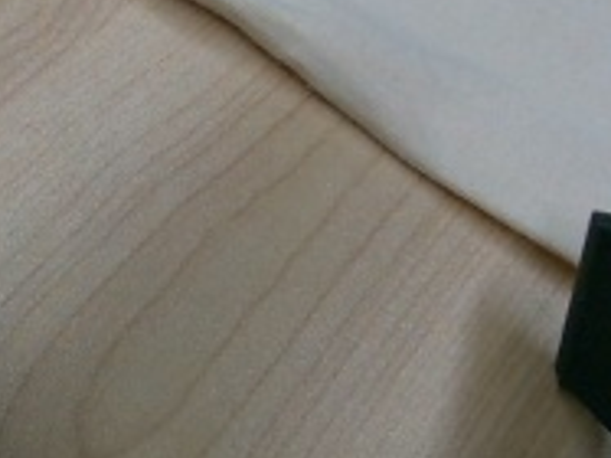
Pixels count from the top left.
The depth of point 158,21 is 0.118 m.
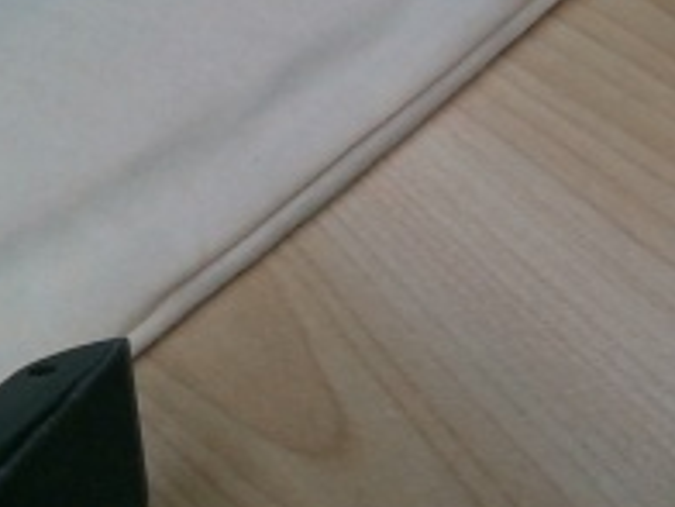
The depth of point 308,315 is 0.111 m.
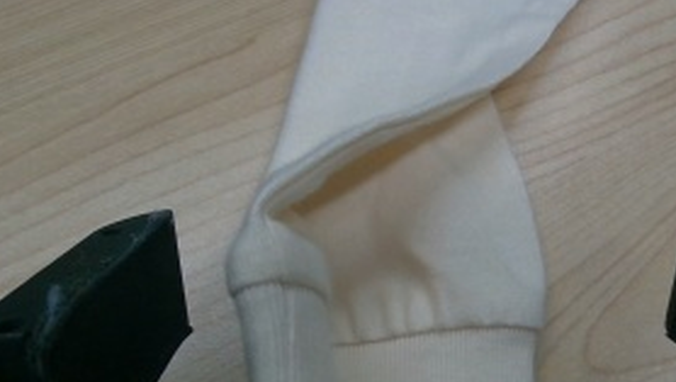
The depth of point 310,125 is 0.151 m.
